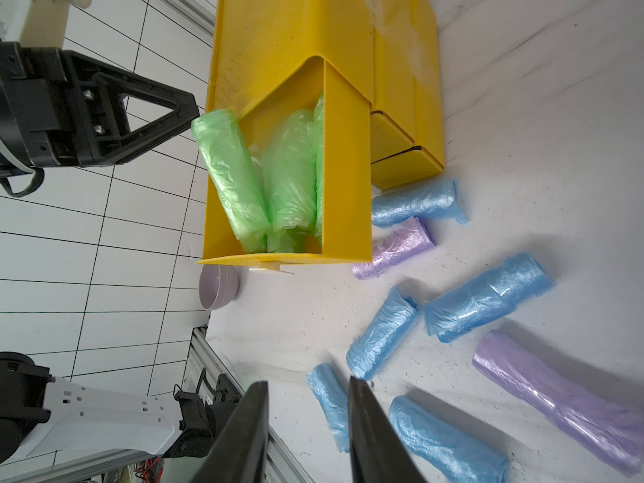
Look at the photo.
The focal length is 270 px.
Input: sideways + vertical offset from gripper axis to the blue roll at (329,401)
In cm, please. Format: JSON Use signs: + is left and down.
Output: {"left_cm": -2.8, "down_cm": 24.7}
Input: How far should I advance the hand so its fingertips are level with the blue roll at (329,401) in cm? Format: JSON
Output: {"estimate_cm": 16.8}
